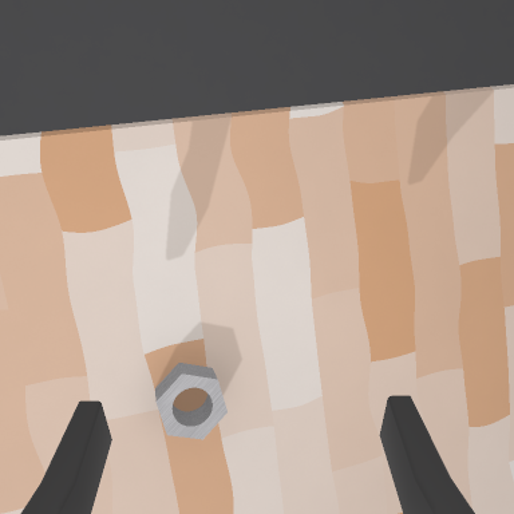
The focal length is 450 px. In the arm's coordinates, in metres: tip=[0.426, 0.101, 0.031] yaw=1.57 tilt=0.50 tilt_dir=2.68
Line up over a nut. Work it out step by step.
Nut: at (198, 416)
Where the gripper would land: (214, 358)
Error right in the picture ≈ -0.009 m
Error up in the picture ≈ -0.022 m
Picture right, in the arm's axes = (cos(yaw), sin(yaw)) = (cos(1.57), sin(1.57)) = (0.001, 1.000)
Picture up, in the arm's axes = (-sin(yaw), cos(yaw)) = (-1.000, 0.001)
Move = error right * picture right + error up * picture up = -0.009 * (0.001, 1.000) + (-0.022) * (-1.000, 0.001) = (0.022, -0.009) m
Goal = tip + move = (0.426, 0.101) + (0.022, -0.009) = (0.448, 0.092) m
Length of the move = sqrt(0.022^2 + (-0.009)^2) = 0.024 m
Lined up before the move (within 0.02 m)? 0.024 >= 0.02, so no
